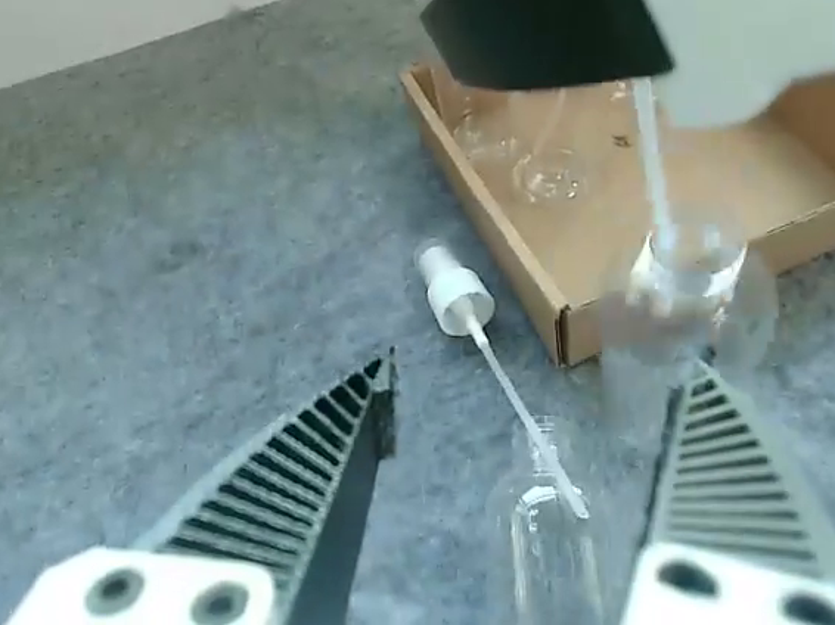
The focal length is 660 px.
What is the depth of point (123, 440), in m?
0.27
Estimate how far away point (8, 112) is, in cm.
42.8
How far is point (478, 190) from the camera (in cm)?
25.7
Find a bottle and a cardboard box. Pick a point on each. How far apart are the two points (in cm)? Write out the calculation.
Bottle: at (542, 577), depth: about 21.2 cm
Cardboard box: at (798, 174), depth: about 28.0 cm
Gap across the image: about 18.3 cm
Depth gap = 28.0 - 21.2 = 6.8 cm
Straight-line distance = sqrt(gap across the image^2 + depth gap^2) = sqrt(18.3^2 + 6.8^2) = 19.5 cm
